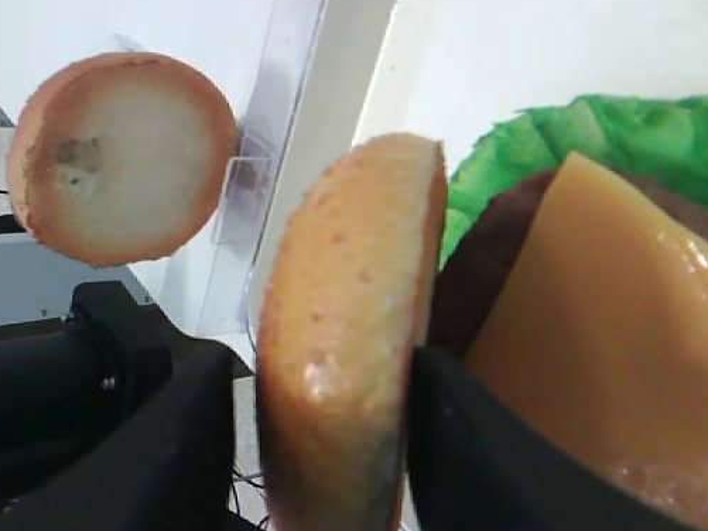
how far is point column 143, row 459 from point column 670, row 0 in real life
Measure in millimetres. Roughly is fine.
166 mm
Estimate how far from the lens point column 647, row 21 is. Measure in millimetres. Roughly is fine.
181 mm
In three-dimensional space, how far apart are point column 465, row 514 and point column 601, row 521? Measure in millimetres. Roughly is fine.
21 mm
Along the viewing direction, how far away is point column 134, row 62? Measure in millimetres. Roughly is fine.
261 mm
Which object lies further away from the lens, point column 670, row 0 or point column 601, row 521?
point column 670, row 0
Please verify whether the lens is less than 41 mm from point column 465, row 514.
no
